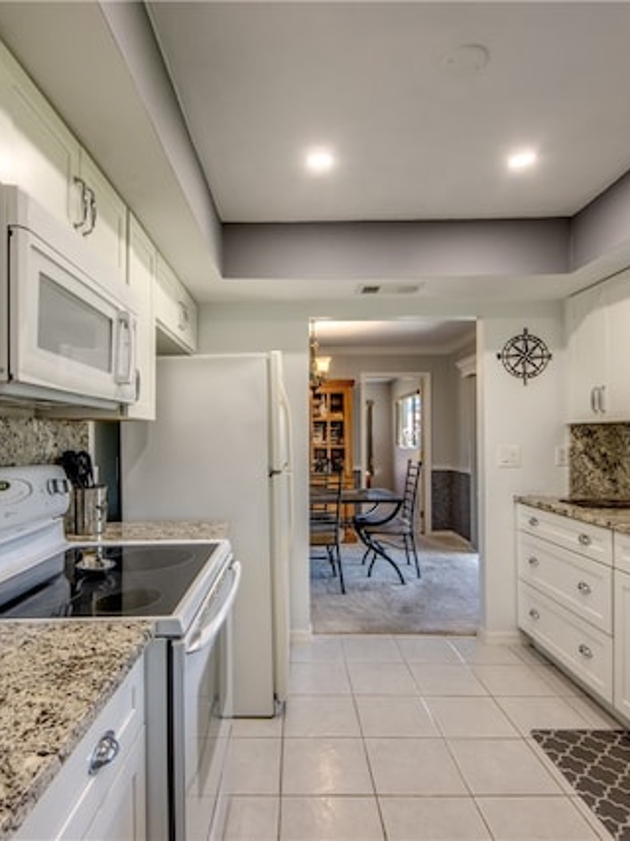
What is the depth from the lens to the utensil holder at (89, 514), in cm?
201.2
